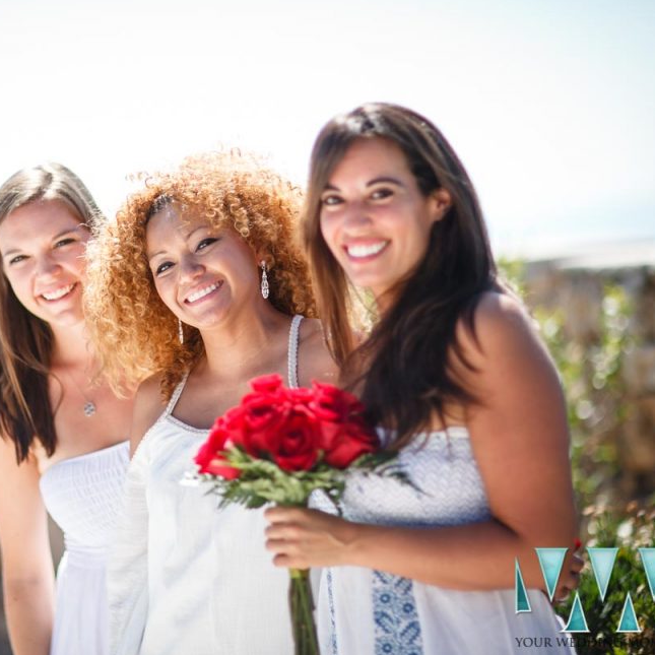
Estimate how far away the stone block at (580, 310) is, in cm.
565.2
